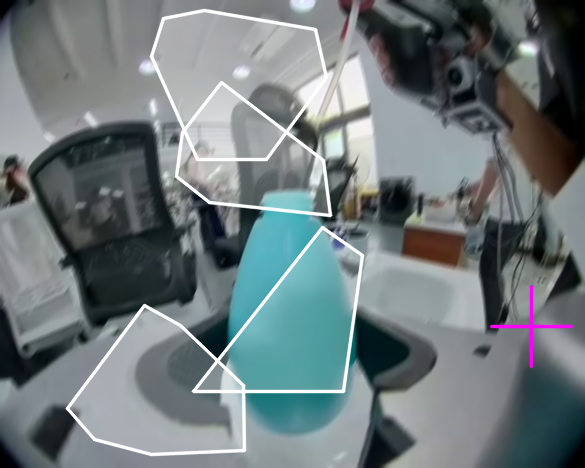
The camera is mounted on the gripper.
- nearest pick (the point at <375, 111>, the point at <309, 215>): The point at <309, 215>.
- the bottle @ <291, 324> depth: 0.06 m.
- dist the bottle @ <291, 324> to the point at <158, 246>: 0.61 m.
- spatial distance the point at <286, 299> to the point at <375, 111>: 4.23 m.
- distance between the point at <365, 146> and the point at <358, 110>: 0.99 m.
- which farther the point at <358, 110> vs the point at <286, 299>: The point at <358, 110>.
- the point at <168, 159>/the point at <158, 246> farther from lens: The point at <168, 159>.
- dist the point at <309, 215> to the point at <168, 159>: 5.98 m.
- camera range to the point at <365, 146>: 3.54 m.
